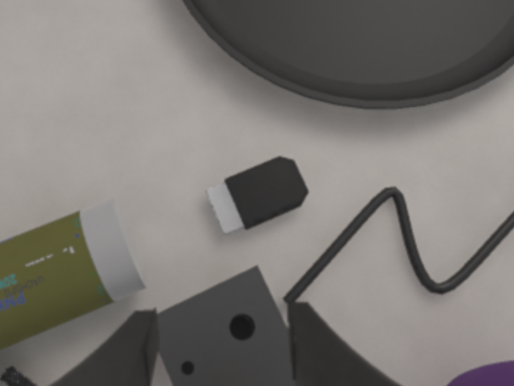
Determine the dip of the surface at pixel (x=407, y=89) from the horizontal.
approximately 24 deg

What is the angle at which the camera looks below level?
approximately 77 deg

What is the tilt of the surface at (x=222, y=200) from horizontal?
approximately 2 deg

